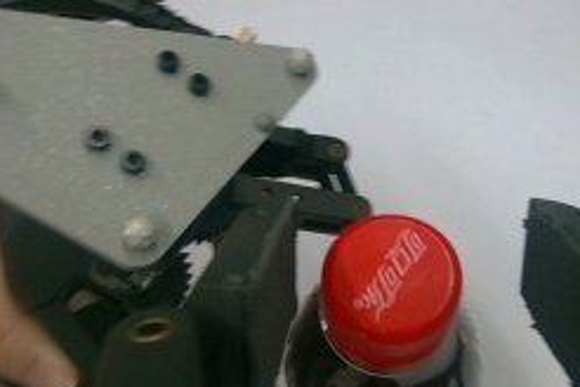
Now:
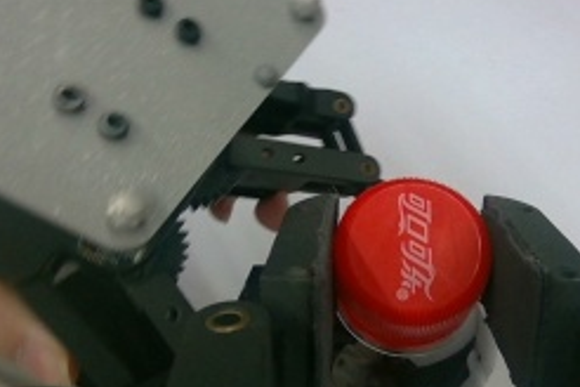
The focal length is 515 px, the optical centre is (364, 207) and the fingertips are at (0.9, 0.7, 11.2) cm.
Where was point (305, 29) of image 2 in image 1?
[299, 82]
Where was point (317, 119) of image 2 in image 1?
[314, 162]
